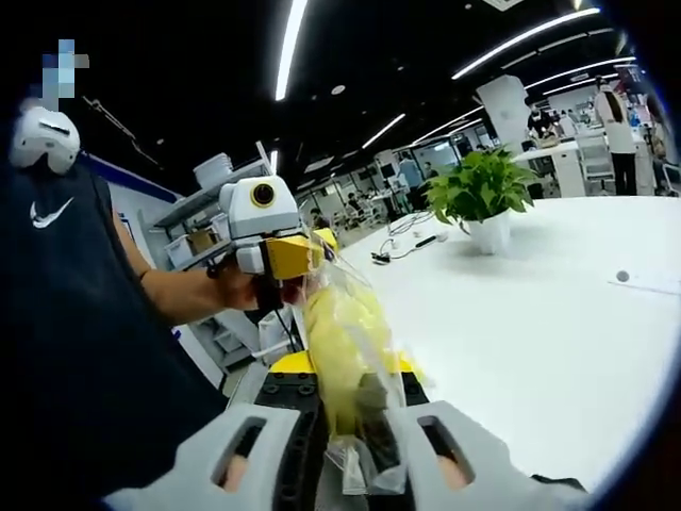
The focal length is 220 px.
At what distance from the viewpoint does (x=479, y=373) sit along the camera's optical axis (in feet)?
0.923

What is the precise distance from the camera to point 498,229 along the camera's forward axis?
1.797 ft

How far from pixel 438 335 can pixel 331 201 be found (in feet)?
17.955

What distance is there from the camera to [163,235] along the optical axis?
209.4 centimetres

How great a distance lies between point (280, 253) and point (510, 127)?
5621mm

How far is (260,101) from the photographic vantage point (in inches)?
93.82

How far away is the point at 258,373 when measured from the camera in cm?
33.5

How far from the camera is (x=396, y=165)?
17.699 ft

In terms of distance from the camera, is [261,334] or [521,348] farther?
[261,334]

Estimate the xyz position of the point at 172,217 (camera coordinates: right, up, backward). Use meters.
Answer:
(-1.834, 0.366, -1.909)

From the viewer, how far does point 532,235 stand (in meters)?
0.560

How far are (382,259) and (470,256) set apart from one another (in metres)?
0.445

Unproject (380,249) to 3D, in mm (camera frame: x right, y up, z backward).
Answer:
(216, 10, -1248)

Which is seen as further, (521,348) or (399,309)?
(399,309)

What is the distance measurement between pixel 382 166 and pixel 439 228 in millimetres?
4879

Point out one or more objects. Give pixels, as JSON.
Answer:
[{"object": "white table", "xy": [532, 319]}, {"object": "potted plant", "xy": [480, 197]}]

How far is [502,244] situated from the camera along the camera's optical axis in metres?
0.569
